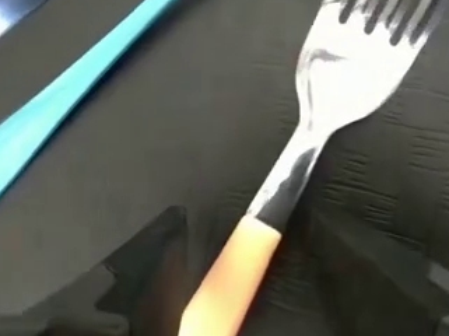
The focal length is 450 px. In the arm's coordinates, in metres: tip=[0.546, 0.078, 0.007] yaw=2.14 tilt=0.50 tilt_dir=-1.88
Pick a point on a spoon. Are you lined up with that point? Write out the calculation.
Spoon: pixel (69, 94)
Where the gripper would land: (247, 221)
Error right in the image: about -0.050 m
Error up in the image: about 0.033 m
Image right, in the arm's axes = (cos(yaw), sin(yaw)) = (cos(2.14), sin(2.14)) = (-0.539, 0.842)
Image up, in the arm's axes = (-sin(yaw), cos(yaw)) = (-0.842, -0.539)
Move = error right * image right + error up * image up = -0.050 * (-0.539, 0.842) + 0.033 * (-0.842, -0.539) = (-0.001, -0.060) m
Goal = tip + move = (0.546, 0.078) + (-0.001, -0.060) = (0.545, 0.018) m
Distance to move = sqrt((-0.001)^2 + (-0.060)^2) = 0.060 m
Lined up (within 0.02 m)? 0.060 >= 0.02, so no
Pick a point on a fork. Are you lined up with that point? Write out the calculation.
Fork: pixel (322, 130)
Where the gripper would land: (247, 221)
Error right in the image: about 0.018 m
Error up in the image: about 0.022 m
Image right, in the arm's axes = (cos(yaw), sin(yaw)) = (cos(2.14), sin(2.14)) = (-0.539, 0.842)
Image up, in the arm's axes = (-sin(yaw), cos(yaw)) = (-0.842, -0.539)
Move = error right * image right + error up * image up = 0.018 * (-0.539, 0.842) + 0.022 * (-0.842, -0.539) = (-0.028, 0.003) m
Goal = tip + move = (0.546, 0.078) + (-0.028, 0.003) = (0.518, 0.081) m
Distance to move = sqrt((-0.028)^2 + 0.003^2) = 0.028 m
Lined up (within 0.02 m)? 0.028 >= 0.02, so no
